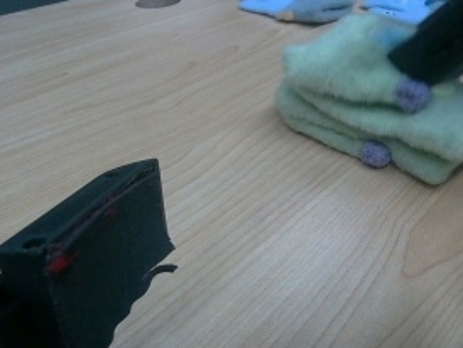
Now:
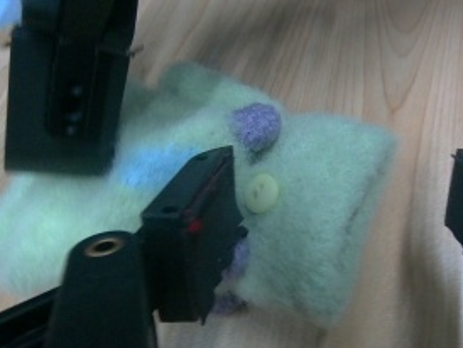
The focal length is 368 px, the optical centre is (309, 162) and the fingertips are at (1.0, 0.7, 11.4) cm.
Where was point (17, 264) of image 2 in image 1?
[304, 66]
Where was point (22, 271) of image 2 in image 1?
[304, 69]
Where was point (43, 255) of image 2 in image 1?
[318, 65]
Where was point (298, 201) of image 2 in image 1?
[443, 115]
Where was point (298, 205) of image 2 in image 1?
[442, 116]
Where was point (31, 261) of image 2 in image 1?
[311, 66]
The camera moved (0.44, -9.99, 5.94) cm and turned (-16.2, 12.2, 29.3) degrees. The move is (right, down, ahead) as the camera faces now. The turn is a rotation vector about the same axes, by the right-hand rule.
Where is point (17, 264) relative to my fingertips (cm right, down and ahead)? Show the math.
Match in image 1: (304, 66)
Lens distortion: small
Corrected for the turn = (304, 66) rotated by (16.2, -12.2, -29.3) degrees = (137, -20)
Shift in y = -20 - 264 = -284 px
Pixels from centre = -20 - 162 = -182 px
Depth = (focal length * move down - pixels from centre * move ahead) / shift = (368 * (-9.99) - (-182) * 5.94) / (-284) = (-3676.32 - (-1081.08)) / (-284) = -2595.24 / (-284) = 9.1 cm
Right of the camera = (x - centre x) * depth / focal length = (17 - 309) * 9.1 / 368 = -7.2 cm
Down from the camera = (y - centre y) * depth / focal length = (264 - 162) * 9.1 / 368 = 2.5 cm
Offset = (right, down, depth) - fingertips = (-7.2, 2.5, 9.1) - (1.0, 0.7, 11.4) = (-8.2, 1.8, -2.3) cm
Between the fingers? no
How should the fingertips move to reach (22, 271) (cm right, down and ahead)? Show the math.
Match in image 1: (304, 69)
Lens distortion: small
Corrected for the turn = (304, 69) rotated by (16.2, -12.2, -29.3) degrees = (140, -17)
Shift in y = -17 - 271 = -288 px
Pixels from centre = -17 - 162 = -179 px
Depth = (focal length * move down - pixels from centre * move ahead) / shift = (368 * (-9.99) - (-179) * 5.94) / (-288) = (-3676.32 - (-1063.26)) / (-288) = -2613.06 / (-288) = 9.1 cm
Right of the camera = (x - centre x) * depth / focal length = (22 - 309) * 9.1 / 368 = -7.1 cm
Down from the camera = (y - centre y) * depth / focal length = (271 - 162) * 9.1 / 368 = 2.7 cm
Offset = (right, down, depth) - fingertips = (-7.1, 2.7, 9.1) - (1.0, 0.7, 11.4) = (-8.1, 2.0, -2.3) cm
Between the fingers? no
